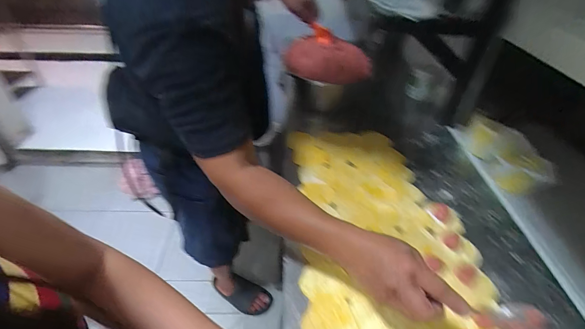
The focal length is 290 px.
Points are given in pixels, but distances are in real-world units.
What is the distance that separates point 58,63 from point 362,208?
2.64m

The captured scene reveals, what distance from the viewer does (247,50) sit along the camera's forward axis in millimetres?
583

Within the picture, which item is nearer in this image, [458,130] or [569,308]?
[569,308]

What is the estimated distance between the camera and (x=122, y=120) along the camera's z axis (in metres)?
0.66

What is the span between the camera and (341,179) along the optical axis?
68.0 centimetres

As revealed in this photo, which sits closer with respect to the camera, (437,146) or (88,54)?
(437,146)

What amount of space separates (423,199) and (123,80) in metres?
0.67

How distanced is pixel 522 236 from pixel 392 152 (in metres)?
0.31

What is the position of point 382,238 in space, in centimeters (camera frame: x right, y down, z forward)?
(12.5, 10.2, 40.6)

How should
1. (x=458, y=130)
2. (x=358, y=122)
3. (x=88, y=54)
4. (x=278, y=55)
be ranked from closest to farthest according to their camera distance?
1. (x=458, y=130)
2. (x=358, y=122)
3. (x=278, y=55)
4. (x=88, y=54)

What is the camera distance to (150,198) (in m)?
1.57

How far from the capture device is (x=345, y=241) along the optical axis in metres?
0.42

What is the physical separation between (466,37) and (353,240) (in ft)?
2.06

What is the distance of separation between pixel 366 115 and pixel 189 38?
647 millimetres

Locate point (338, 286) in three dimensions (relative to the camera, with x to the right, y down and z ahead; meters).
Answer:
(0.077, 0.203, 0.488)

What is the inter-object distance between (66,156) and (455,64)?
6.414 ft

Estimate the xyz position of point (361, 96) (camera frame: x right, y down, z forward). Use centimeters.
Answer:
(20.7, -20.4, 87.8)

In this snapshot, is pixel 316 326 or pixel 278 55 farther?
pixel 278 55

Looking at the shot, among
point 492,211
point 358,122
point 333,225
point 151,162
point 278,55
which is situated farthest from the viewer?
point 278,55

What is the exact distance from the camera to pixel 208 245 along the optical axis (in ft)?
3.07

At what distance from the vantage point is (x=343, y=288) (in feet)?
1.59

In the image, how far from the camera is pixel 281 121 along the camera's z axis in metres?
1.08

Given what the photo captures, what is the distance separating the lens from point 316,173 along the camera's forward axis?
0.69 metres
